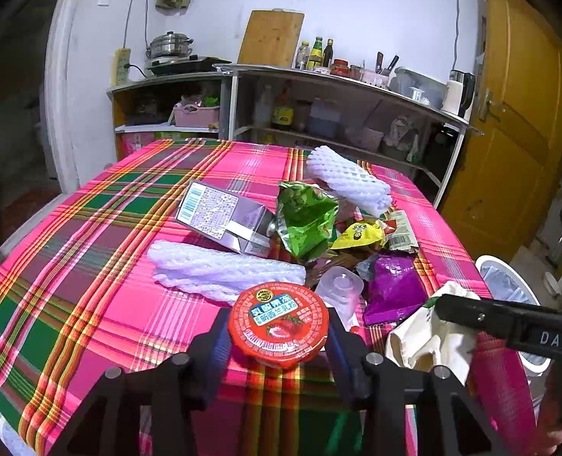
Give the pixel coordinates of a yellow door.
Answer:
(519, 137)

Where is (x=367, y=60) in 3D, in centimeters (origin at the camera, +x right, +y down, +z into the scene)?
(48.3, -96.2, 101.6)

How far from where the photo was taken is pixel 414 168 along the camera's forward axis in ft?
4.118

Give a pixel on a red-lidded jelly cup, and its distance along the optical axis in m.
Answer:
(278, 323), 0.103 m

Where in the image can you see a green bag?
(304, 218)

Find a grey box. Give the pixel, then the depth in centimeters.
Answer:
(220,214), 16.3 centimeters

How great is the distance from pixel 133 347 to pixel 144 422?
50 mm

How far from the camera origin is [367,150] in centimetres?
115.3

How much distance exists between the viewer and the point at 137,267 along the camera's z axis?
0.170 m

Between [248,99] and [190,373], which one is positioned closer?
[190,373]

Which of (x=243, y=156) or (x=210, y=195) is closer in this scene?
(x=210, y=195)

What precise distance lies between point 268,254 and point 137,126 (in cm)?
130.6

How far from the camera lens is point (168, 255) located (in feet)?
0.489

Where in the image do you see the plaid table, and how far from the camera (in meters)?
[90, 252], 0.172 meters

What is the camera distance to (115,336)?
0.378ft

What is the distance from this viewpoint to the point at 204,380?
0.210ft

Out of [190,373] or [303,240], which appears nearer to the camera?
[190,373]

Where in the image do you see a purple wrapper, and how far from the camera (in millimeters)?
(395, 287), 152 millimeters

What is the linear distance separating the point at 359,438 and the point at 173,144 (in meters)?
0.555

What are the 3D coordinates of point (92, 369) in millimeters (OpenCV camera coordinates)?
(-118, 84, 91)

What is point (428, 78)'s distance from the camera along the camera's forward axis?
31.92 inches

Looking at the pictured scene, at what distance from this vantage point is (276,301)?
0.113m

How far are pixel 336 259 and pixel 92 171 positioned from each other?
1365mm
